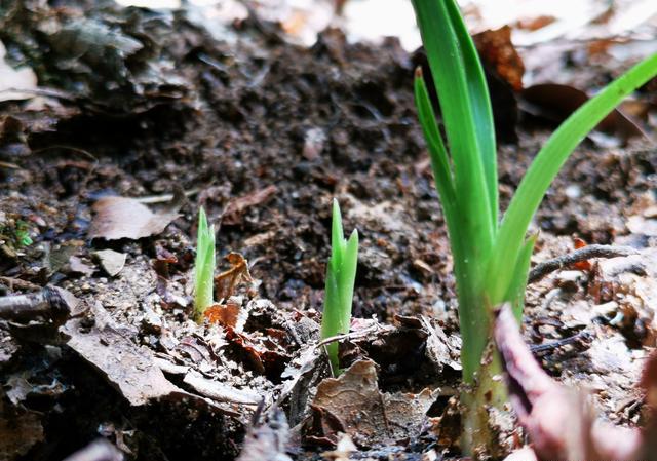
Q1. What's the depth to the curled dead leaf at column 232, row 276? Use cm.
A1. 30.8 cm.

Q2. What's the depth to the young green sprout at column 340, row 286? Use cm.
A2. 25.6 cm.

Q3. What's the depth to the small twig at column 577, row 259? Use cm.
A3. 25.7 cm.

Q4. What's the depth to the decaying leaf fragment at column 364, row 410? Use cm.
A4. 24.4 cm.

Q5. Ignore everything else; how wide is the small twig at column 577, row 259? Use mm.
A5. 4 mm.

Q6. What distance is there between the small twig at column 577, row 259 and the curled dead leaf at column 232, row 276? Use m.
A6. 0.114 m.

